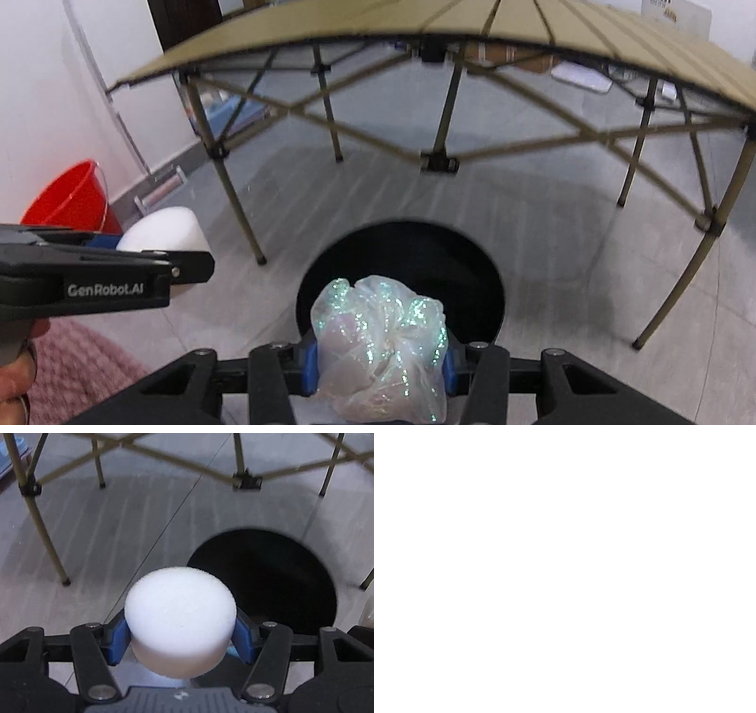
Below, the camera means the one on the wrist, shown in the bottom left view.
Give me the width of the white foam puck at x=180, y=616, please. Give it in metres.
About 0.051 metres

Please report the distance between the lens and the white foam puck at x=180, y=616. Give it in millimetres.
About 116 millimetres

